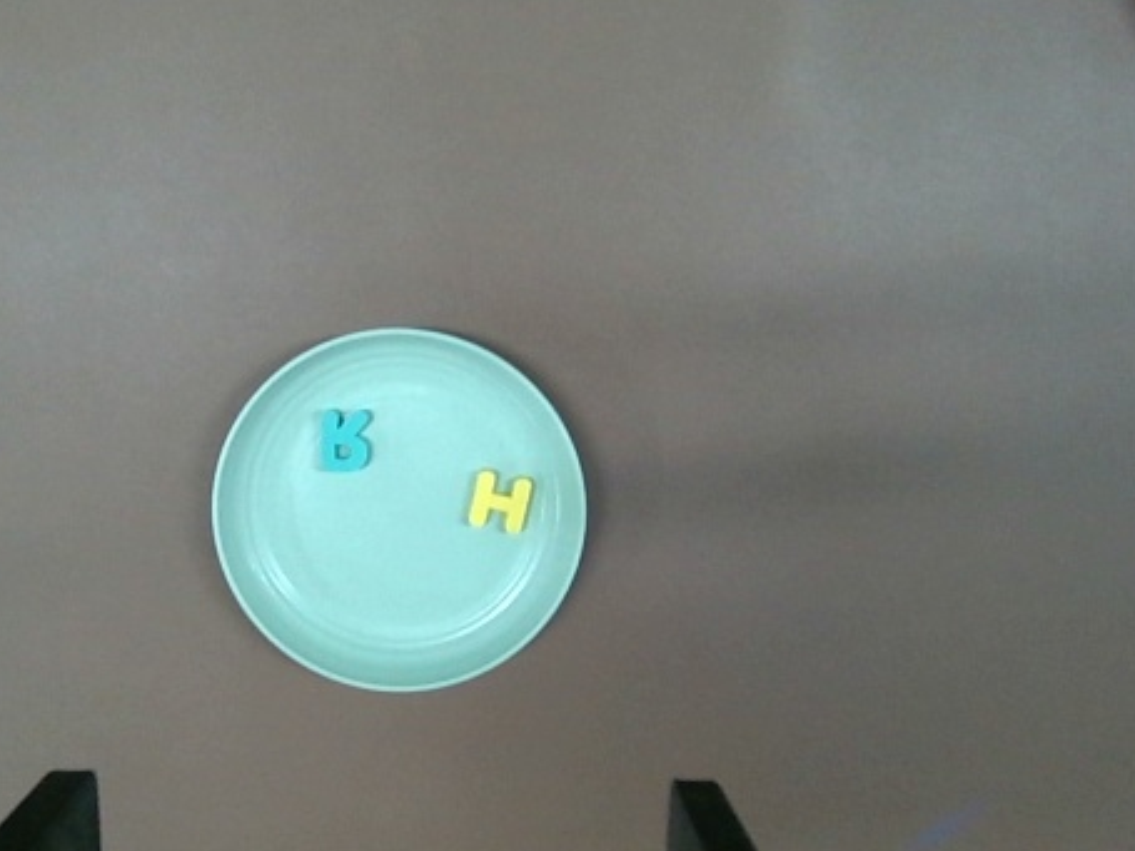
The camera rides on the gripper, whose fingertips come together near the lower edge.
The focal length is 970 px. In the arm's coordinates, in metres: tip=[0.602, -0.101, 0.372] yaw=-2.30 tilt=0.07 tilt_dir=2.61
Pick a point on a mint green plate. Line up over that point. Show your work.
Mint green plate: at (370, 557)
Spot straight below the gripper: (419, 469)
Error right in the picture ≈ -0.028 m
Error up in the picture ≈ -0.049 m
Picture right, in the arm's axes = (cos(yaw), sin(yaw)) = (cos(-2.30), sin(-2.30)) = (-0.666, -0.746)
Picture up, in the arm's axes = (-sin(yaw), cos(yaw)) = (0.746, -0.666)
Move = error right × picture right + error up × picture up = -0.028 × (-0.666, -0.746) + (-0.049) × (0.746, -0.666) = (-0.018, 0.054) m
Goal = tip + move = (0.602, -0.101) + (-0.018, 0.054) = (0.584, -0.047) m
Length of the move = √((-0.018)² + 0.054²) = 0.057 m
Lined up before the move (within 0.02 m)? 0.057 ≥ 0.02, so no
